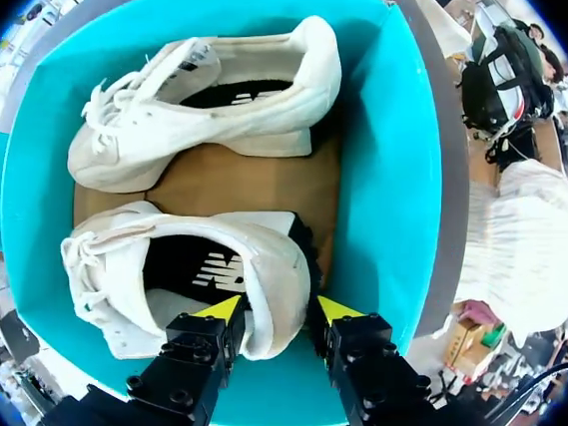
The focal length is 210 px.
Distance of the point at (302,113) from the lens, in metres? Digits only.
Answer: 0.131
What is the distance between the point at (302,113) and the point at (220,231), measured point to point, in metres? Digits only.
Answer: 0.093
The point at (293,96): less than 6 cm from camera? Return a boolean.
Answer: false
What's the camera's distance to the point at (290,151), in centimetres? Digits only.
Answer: 19.3
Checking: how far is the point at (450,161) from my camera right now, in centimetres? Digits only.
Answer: 23.4
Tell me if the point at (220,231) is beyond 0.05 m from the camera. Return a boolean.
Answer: true
